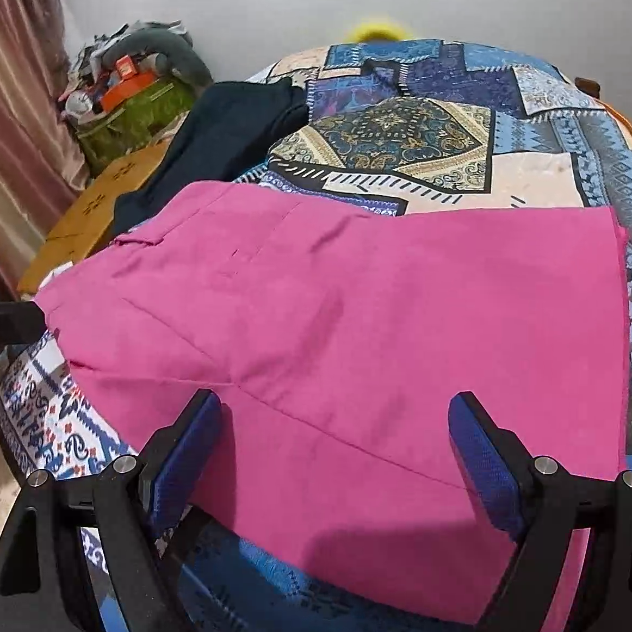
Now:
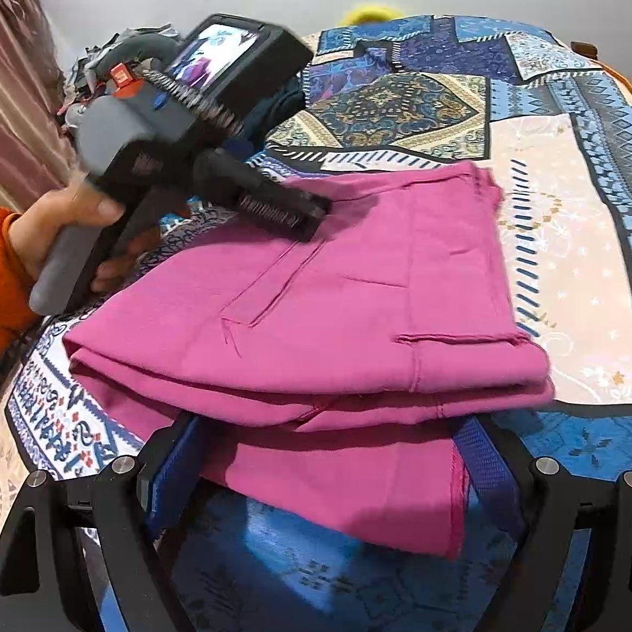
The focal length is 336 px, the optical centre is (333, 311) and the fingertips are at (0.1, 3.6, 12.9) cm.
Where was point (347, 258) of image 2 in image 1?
[347, 287]
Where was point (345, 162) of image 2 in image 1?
[347, 184]
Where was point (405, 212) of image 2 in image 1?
[406, 242]
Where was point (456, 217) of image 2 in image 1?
[456, 251]
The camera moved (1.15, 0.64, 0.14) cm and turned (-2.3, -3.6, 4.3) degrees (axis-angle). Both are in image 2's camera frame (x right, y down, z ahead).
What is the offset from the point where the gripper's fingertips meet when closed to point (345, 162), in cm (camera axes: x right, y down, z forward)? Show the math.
Match in image 1: (347, 184)
Lens distortion: small
Corrected for the turn = (347, 184) rotated by (2.3, 3.6, -4.3) degrees = (358, 166)
Disparity in x = 358 − 345 = 13 px
Pixels from centre = 358 − 333 = 25 px
Depth = (focal length × move right − pixels from centre × move ahead) / disparity = (336 × 1.15 − 25 × 0.14) / 13 = (386.4 − 3.5) / 13 = 382.9 / 13 = 29.5 cm
Right of the camera ≈ 1.1 cm
Down from the camera ≈ -13.9 cm
Offset = (right, down, depth) − fingertips = (1.1, -13.9, 29.5) − (0.1, 3.6, 12.9) = (1.0, -17.5, 16.6) cm
Is that point where the fingertips would close? no
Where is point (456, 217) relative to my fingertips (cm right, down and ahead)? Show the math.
Match in image 1: (456, 251)
Lens distortion: small
Corrected for the turn = (456, 251) rotated by (2.3, 3.6, -4.3) degrees = (476, 225)
Disparity in x = 476 − 456 = 20 px
Pixels from centre = 476 − 333 = 143 px
Depth = (focal length × move right − pixels from centre × move ahead) / disparity = (336 × 1.15 − 143 × 0.14) / 20 = (386.4 − 20.02) / 20 = 366.38 / 20 = 18.3 cm
Right of the camera ≈ 7.3 cm
Down from the camera ≈ -5.5 cm
Offset = (right, down, depth) − fingertips = (7.3, -5.5, 18.3) − (0.1, 3.6, 12.9) = (7.2, -9.1, 5.4) cm
Is that point where the fingertips would close? no
